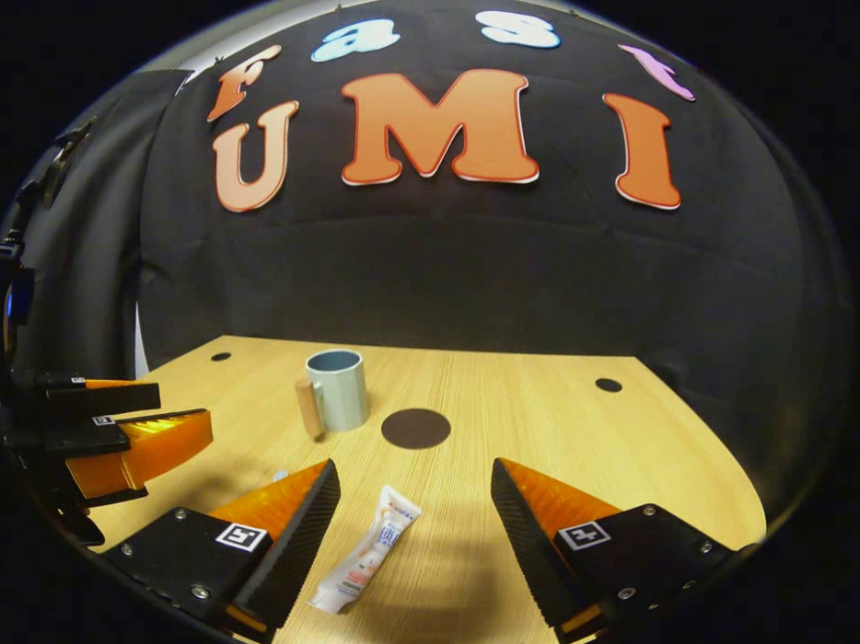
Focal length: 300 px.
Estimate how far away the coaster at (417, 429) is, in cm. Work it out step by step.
True size ≈ 8.5 cm
Opposite edges: (381, 429), (450, 429)
Size in the image = 450 - 381 = 69 px
Distance = focal length * true size / size in the image = 300 * 8.5 / 69 = 37.0 cm
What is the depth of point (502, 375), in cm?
47.5
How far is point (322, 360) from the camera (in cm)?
36.6
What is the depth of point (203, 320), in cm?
70.9
